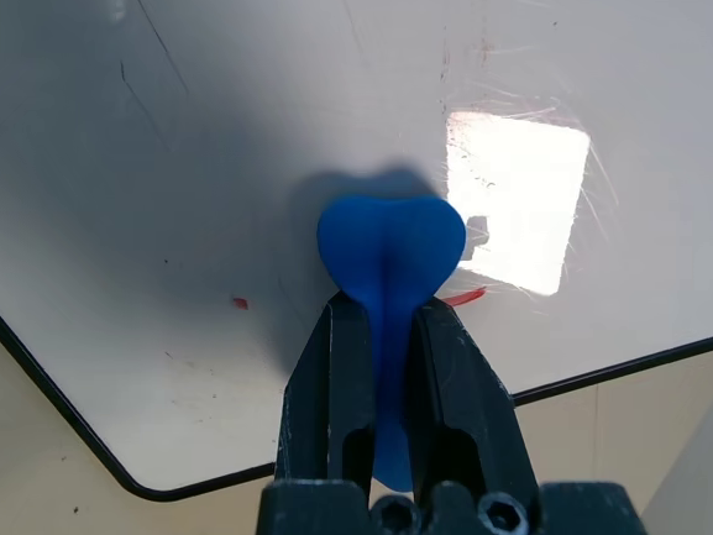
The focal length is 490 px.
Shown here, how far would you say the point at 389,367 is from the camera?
113mm

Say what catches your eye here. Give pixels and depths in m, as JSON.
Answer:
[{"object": "blue eraser", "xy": [389, 252], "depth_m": 0.113}]

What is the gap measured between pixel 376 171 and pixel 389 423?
6.3 centimetres

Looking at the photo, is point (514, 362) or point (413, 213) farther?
point (514, 362)

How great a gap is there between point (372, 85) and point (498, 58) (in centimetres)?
3.1

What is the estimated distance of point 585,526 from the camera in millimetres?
61

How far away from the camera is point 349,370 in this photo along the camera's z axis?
9.1 centimetres

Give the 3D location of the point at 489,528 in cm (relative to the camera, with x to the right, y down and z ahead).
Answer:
(1.7, 3.3, 6.1)

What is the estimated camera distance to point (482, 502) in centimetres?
6.4

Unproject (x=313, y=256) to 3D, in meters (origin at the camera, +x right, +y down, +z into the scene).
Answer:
(-0.012, -0.003, 0.135)

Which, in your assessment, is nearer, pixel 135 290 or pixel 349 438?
pixel 349 438

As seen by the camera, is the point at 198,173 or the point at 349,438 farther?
the point at 198,173

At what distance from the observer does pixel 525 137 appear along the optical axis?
0.419 ft

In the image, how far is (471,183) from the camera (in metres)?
0.131

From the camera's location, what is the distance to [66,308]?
0.132 m

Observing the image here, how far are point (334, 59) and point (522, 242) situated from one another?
7.2cm

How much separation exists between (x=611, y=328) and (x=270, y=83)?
0.127m

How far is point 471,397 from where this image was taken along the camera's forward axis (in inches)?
3.45
